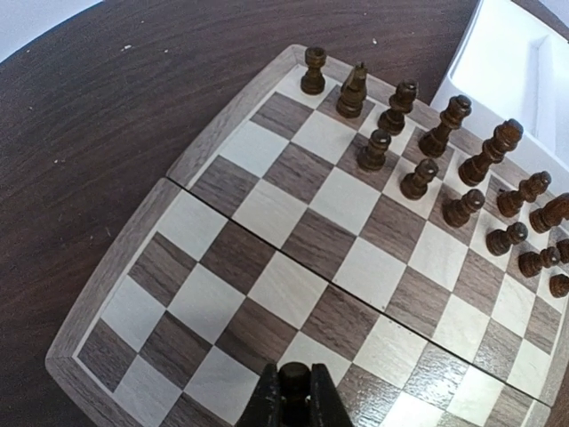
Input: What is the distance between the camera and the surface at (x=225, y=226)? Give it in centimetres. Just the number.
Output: 15.5
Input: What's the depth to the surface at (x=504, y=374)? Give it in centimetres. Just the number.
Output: 12.7
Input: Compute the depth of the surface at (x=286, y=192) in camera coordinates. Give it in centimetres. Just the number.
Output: 16.2
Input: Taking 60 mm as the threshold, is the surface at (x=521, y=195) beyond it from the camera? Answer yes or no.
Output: Yes
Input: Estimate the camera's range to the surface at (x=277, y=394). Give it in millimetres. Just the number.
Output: 74
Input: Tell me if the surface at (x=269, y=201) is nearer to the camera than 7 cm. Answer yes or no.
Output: No
